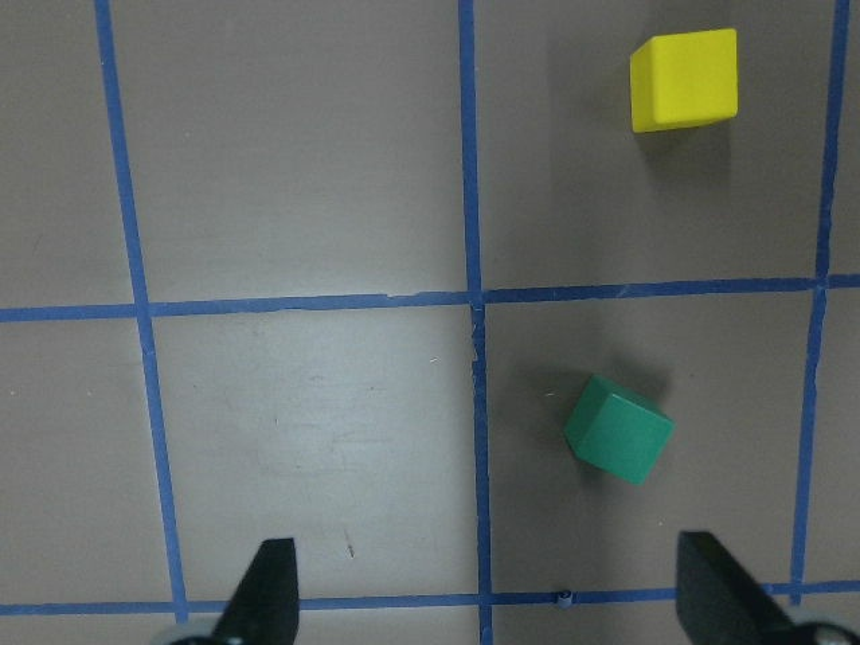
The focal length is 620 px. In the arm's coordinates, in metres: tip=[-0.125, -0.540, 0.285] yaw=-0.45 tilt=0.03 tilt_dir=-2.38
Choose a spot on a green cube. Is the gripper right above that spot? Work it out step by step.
Green cube: at (616, 430)
Where the gripper would land: (458, 347)
Error right in the picture ≈ 0.101 m
Error up in the picture ≈ -0.049 m
Picture right, in the arm's axes = (cos(yaw), sin(yaw)) = (cos(-0.45), sin(-0.45)) = (0.900, -0.435)
Picture up, in the arm's axes = (-sin(yaw), cos(yaw)) = (0.435, 0.900)
Move = error right × picture right + error up × picture up = 0.101 × (0.900, -0.435) + (-0.049) × (0.435, 0.900) = (0.070, -0.088) m
Target = tip + move = (-0.125, -0.540) + (0.070, -0.088) = (-0.055, -0.628) m
Length of the move = √(0.070² + (-0.088)²) = 0.112 m
Lined up (within 0.02 m)? 0.112 ≥ 0.02, so no
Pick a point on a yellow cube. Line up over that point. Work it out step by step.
Yellow cube: at (681, 73)
Where the gripper would land: (458, 347)
Error right in the picture ≈ 0.132 m
Error up in the picture ≈ 0.172 m
Picture right, in the arm's axes = (cos(yaw), sin(yaw)) = (cos(-0.45), sin(-0.45)) = (0.900, -0.435)
Picture up, in the arm's axes = (-sin(yaw), cos(yaw)) = (0.435, 0.900)
Move = error right × picture right + error up × picture up = 0.132 × (0.900, -0.435) + 0.172 × (0.435, 0.900) = (0.194, 0.097) m
Target = tip + move = (-0.125, -0.540) + (0.194, 0.097) = (0.069, -0.443) m
Length of the move = √(0.194² + 0.097²) = 0.217 m
Lined up already (within 0.02 m)? 0.217 ≥ 0.02, so no
